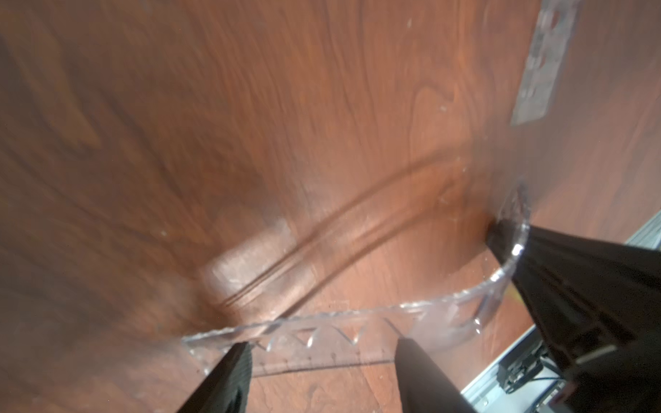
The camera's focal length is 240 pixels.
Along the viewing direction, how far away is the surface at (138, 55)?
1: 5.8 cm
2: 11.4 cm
1
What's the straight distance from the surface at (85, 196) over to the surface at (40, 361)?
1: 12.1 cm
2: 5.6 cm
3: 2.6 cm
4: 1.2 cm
2
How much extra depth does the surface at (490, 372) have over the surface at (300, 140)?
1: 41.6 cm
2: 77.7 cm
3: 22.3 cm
3
